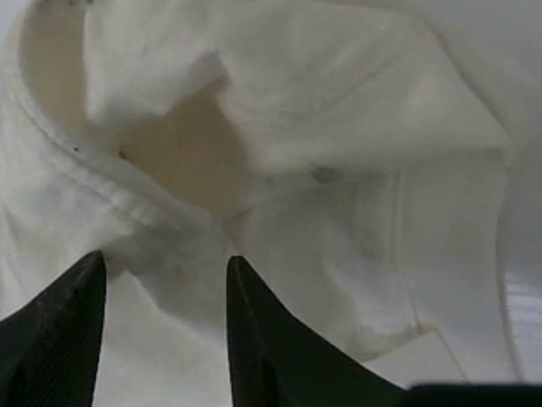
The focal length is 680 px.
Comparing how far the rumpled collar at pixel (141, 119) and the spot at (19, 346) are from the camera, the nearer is the spot at (19, 346).
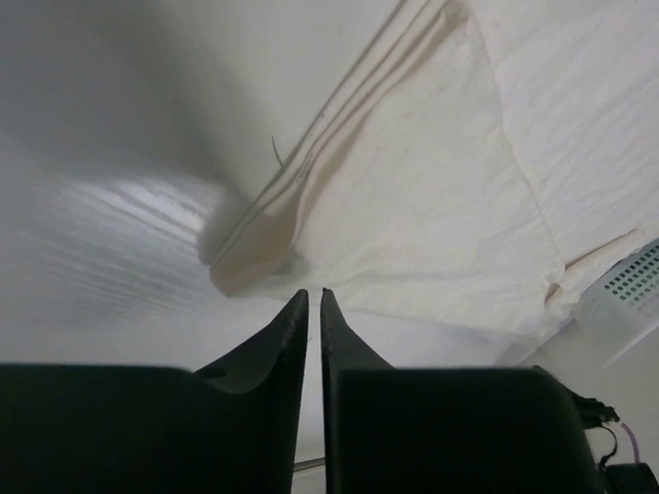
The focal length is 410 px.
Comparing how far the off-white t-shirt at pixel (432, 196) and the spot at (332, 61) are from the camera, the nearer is the spot at (332, 61).
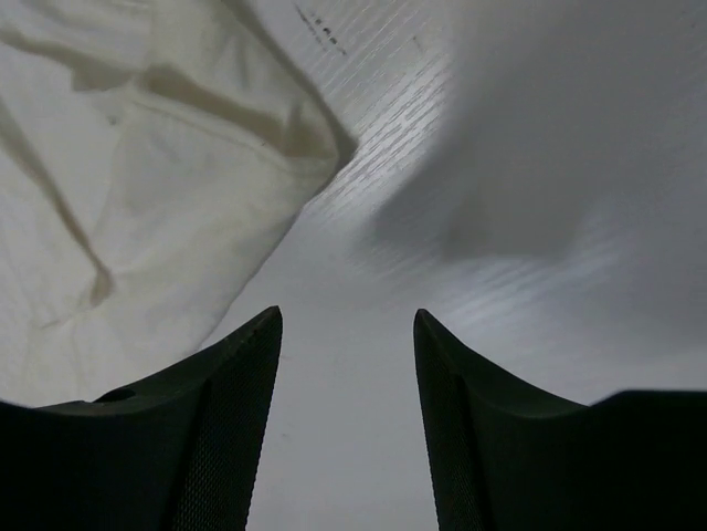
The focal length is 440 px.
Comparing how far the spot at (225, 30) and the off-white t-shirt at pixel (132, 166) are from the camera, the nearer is the spot at (225, 30).
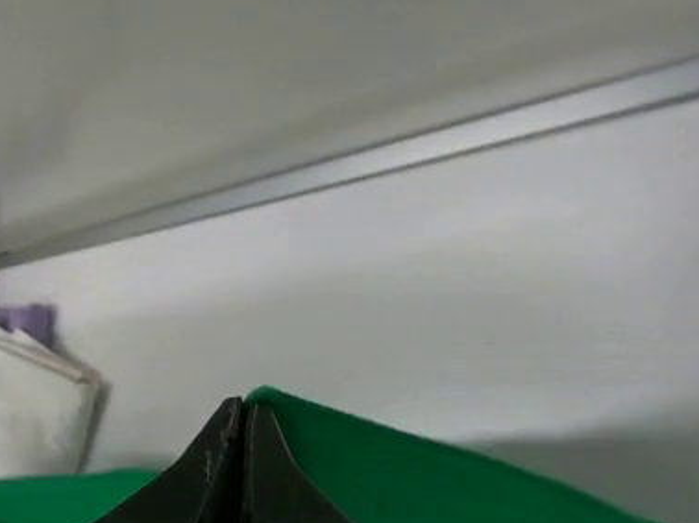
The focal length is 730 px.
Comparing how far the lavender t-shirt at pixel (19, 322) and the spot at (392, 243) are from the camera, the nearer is the spot at (392, 243).
